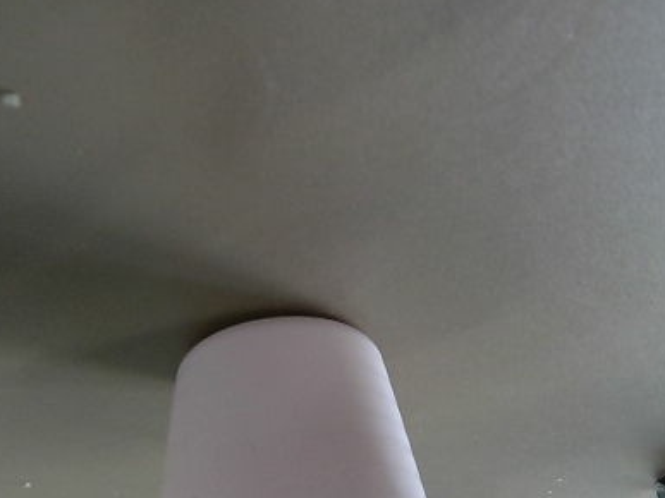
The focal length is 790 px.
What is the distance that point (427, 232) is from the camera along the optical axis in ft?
0.593

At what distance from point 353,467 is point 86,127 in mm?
92

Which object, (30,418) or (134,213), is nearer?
(134,213)

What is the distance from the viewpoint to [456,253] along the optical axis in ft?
0.620

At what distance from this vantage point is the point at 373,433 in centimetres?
18.6

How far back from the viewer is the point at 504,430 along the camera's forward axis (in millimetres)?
297

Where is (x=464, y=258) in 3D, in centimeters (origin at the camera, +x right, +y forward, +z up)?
(3.2, 19.2, -0.2)

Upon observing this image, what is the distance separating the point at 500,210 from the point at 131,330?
0.322 feet

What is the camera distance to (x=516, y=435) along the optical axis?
0.304m

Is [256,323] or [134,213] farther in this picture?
[256,323]

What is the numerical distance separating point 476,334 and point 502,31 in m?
0.113

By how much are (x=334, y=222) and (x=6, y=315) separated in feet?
0.278

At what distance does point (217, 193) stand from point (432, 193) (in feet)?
0.148

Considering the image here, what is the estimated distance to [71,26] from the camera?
4.81 inches

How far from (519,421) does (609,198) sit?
0.138m

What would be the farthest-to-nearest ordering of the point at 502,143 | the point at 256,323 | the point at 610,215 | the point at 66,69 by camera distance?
the point at 256,323
the point at 610,215
the point at 502,143
the point at 66,69

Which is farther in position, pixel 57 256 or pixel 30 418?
pixel 30 418

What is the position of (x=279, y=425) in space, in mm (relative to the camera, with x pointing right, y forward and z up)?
(-12, 181, -40)

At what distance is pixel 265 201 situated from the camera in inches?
6.48

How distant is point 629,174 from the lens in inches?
6.66

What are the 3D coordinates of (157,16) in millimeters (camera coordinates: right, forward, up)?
(-27, 122, 36)

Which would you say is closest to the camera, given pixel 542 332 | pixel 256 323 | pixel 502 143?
pixel 502 143

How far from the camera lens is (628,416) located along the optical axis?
298 mm
